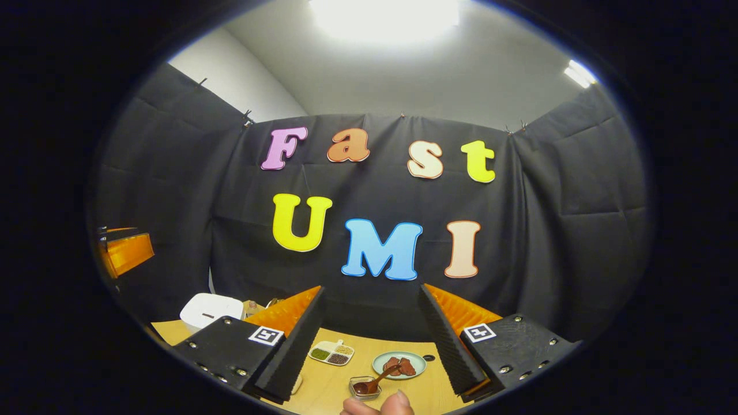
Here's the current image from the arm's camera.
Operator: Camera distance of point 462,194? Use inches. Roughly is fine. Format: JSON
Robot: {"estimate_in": 32}
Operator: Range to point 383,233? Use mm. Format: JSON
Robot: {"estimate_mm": 836}
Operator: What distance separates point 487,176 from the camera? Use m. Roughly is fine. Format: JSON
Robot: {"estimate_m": 0.81}
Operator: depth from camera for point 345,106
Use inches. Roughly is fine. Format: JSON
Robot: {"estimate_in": 97}
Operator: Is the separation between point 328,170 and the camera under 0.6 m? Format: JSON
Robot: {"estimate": false}
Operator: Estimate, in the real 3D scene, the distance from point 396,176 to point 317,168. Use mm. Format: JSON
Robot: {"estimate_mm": 415}
